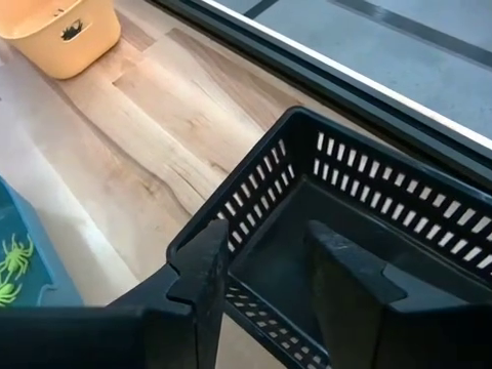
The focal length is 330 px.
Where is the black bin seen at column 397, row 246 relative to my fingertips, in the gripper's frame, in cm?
8.1 right / 4.8 down / 7.3 forward
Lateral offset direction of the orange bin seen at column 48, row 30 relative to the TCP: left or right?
left
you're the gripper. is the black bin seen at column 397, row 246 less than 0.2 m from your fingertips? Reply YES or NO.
YES
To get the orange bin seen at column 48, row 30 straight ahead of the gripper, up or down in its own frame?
up
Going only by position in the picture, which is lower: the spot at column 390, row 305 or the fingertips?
the spot at column 390, row 305
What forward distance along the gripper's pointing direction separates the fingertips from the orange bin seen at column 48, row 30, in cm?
20.9
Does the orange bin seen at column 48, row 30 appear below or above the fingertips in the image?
above
